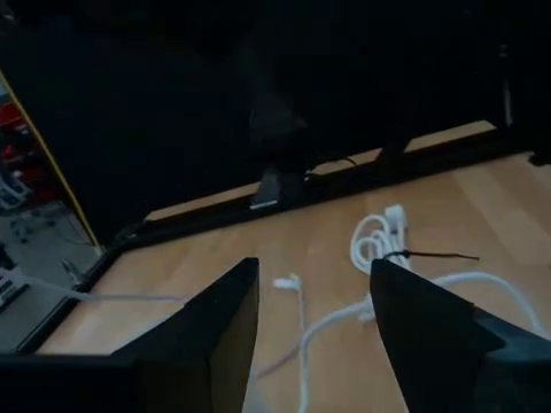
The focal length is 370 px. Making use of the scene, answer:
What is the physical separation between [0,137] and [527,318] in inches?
127.85

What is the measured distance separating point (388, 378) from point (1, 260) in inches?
139.00

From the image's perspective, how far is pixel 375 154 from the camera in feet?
2.27

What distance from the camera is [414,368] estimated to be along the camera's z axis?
0.08 m

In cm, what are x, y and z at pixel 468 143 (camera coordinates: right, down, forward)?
(31.3, -10.1, 59.7)

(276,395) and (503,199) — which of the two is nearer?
(276,395)

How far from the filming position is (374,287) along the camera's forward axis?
0.10 meters

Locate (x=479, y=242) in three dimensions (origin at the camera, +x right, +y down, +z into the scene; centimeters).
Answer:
(22.3, 4.0, 40.2)

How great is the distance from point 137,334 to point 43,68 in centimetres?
114.5

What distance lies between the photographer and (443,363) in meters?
0.07

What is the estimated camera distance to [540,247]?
0.36 metres

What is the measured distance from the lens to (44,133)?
52.33 inches

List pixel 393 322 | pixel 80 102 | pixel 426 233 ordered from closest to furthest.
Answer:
pixel 393 322, pixel 426 233, pixel 80 102

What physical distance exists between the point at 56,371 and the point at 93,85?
4.541 feet

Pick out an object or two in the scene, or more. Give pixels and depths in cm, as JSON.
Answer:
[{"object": "small white plug", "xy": [287, 281], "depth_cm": 45.4}]

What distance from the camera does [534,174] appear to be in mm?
484

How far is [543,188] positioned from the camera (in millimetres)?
451

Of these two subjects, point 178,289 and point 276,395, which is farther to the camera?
point 178,289
